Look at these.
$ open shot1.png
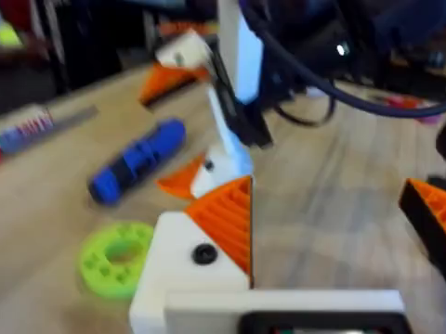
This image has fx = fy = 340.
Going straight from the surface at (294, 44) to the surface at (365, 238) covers 269 mm.
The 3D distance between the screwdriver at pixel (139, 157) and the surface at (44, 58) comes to 3337 mm.
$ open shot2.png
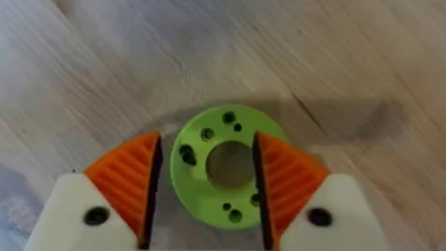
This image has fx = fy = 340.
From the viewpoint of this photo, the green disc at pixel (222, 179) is 253 mm away.
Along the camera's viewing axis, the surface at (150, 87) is 259 mm out.
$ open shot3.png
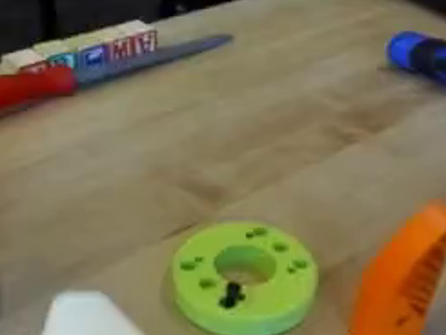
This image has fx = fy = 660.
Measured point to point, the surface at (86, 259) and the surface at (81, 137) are 154 mm apart.
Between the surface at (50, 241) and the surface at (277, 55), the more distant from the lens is the surface at (277, 55).
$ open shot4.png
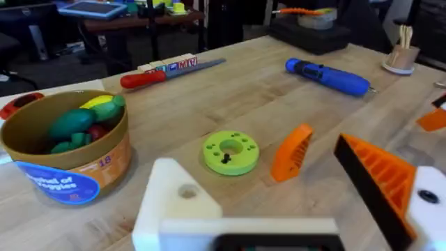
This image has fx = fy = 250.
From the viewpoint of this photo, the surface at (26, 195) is 333 mm away.
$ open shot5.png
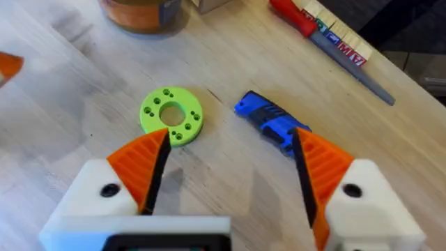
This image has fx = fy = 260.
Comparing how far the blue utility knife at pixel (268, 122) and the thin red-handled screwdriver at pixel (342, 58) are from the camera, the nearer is the blue utility knife.
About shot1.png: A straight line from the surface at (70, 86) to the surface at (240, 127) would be 2669 mm long.
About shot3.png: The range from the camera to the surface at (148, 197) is 485 mm.
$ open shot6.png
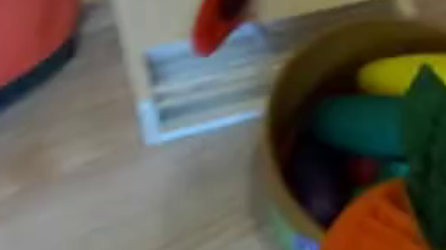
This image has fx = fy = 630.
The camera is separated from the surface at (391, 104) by 342 mm.
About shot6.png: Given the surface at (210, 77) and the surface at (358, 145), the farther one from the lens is the surface at (210, 77).
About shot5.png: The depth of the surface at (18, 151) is 322 mm.
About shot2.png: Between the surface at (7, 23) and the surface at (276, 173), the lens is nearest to the surface at (276, 173).
